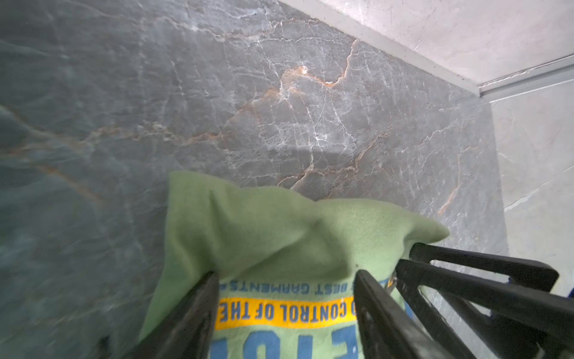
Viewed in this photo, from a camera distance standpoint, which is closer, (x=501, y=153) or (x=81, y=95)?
(x=81, y=95)

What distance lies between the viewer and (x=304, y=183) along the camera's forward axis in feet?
0.45

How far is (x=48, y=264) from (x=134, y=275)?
2.7cm

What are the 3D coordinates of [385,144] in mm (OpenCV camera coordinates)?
(95, -26, 194)

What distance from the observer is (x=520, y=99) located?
1.238 feet

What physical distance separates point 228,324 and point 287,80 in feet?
0.44

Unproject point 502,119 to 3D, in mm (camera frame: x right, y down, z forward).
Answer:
(430, -100, 399)

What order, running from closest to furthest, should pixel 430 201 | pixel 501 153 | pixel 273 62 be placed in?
pixel 273 62 → pixel 430 201 → pixel 501 153

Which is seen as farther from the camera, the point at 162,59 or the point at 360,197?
the point at 360,197

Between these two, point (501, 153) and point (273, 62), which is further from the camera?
point (501, 153)

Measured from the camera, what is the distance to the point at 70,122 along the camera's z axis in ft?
0.26

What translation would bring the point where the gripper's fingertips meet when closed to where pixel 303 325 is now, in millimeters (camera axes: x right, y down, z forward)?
(9, 24, 11)

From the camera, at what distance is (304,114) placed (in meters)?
0.14

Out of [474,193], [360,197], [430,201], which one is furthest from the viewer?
[474,193]

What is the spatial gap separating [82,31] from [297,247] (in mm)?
131

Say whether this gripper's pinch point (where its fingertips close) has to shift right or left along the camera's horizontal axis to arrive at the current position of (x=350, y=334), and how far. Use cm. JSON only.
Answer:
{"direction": "right", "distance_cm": 3.6}

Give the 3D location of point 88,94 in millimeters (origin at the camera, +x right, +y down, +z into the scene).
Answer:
(-82, -30, 83)

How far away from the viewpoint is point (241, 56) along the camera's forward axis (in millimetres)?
121

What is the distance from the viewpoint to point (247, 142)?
118mm

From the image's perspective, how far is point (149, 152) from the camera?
92 millimetres

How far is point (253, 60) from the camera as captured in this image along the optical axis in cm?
12.5

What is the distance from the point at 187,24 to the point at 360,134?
0.14m

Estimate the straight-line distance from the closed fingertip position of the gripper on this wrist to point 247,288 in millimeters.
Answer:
19

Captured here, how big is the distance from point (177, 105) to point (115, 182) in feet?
0.14

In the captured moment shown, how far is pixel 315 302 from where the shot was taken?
0.11 meters

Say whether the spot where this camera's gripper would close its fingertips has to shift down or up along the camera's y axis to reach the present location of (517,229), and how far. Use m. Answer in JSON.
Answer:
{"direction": "down", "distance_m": 0.052}

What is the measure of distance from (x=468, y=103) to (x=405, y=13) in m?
0.23
